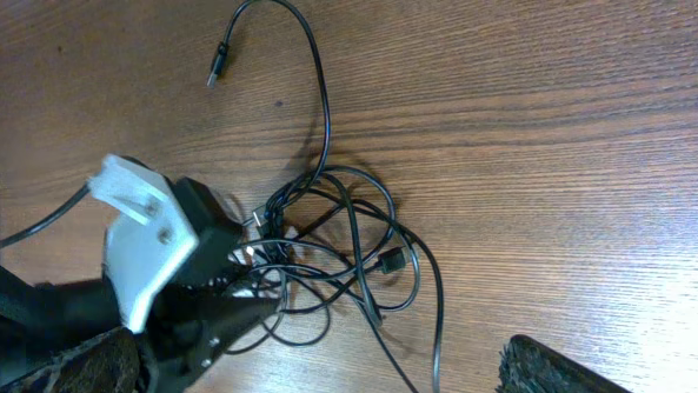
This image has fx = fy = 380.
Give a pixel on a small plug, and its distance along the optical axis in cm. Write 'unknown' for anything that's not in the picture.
(218, 65), 29.7 centimeters
